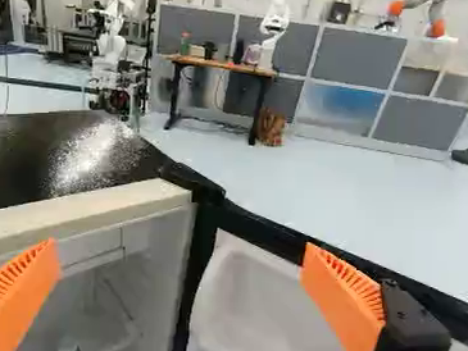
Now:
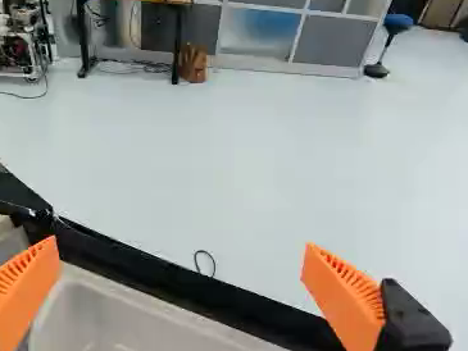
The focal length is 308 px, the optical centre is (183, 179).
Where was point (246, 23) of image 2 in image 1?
[327, 98]
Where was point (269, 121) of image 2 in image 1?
[346, 190]
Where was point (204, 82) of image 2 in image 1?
[280, 146]
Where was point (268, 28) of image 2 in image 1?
[349, 104]
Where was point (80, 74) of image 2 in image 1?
[165, 127]
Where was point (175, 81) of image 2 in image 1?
[251, 142]
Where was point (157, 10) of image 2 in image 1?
[243, 80]
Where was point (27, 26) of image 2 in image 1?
[132, 83]
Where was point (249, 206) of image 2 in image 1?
hidden
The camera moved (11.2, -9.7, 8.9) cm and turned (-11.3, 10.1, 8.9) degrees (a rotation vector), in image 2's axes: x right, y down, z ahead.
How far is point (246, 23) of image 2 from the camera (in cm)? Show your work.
Same point in image 1: (327, 98)
Lens distortion: small
Corrected for the turn = (327, 98) rotated by (11.3, -10.1, -8.9) degrees = (255, 18)
Parallax in x = 255 - 246 = 9 px, too small to triangulate
Depth by eye ≈ 319.8 cm
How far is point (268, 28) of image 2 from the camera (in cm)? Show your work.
Same point in image 1: (349, 104)
Lens distortion: small
Corrected for the turn = (349, 104) rotated by (11.3, -10.1, -8.9) degrees = (276, 22)
Parallax in x = 276 - 268 = 8 px, too small to triangulate
Depth by eye ≈ 324.2 cm
